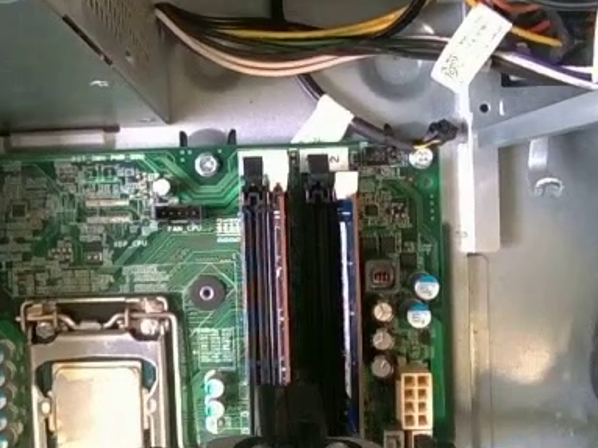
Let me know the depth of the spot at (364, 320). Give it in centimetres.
About 20.4 cm.

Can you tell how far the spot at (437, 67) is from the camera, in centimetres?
About 18.9 cm.

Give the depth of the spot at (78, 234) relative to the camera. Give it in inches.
About 8.1 in.

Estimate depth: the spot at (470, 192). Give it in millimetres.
About 221 mm.

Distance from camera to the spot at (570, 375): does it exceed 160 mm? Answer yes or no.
Yes.

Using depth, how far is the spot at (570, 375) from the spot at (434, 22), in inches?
About 5.4 in.

